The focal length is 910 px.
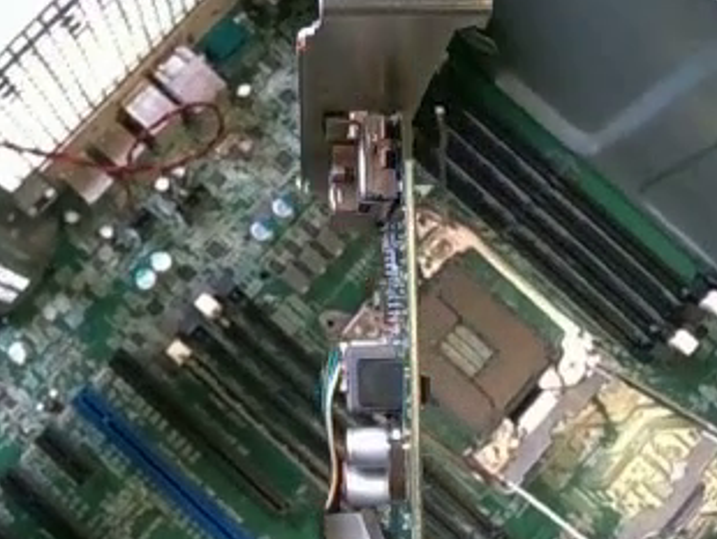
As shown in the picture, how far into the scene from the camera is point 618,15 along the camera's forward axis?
0.28m

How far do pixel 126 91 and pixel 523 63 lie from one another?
0.15 metres

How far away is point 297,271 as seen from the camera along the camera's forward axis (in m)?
0.36

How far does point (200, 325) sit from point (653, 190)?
0.601 feet

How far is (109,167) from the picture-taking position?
348 mm

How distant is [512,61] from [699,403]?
0.513 feet

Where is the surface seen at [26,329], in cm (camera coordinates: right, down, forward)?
(-13.3, 2.4, 35.4)

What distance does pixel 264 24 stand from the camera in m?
0.38

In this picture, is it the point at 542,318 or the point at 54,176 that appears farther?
the point at 542,318

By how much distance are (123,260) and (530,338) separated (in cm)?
16.6

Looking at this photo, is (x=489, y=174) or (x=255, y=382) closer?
(x=255, y=382)

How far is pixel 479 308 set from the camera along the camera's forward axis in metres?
0.37

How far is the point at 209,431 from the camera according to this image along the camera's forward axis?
35.0cm

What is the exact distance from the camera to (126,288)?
36.0 cm

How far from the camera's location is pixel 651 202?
371 millimetres

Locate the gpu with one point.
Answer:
(401, 3)

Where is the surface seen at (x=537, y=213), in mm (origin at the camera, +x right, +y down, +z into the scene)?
(72, -22, 377)

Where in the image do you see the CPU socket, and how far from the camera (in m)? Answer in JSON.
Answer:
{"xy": [463, 338], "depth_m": 0.369}

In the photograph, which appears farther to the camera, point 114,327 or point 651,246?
point 651,246

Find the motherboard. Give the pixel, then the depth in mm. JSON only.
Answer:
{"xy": [128, 484], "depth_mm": 349}
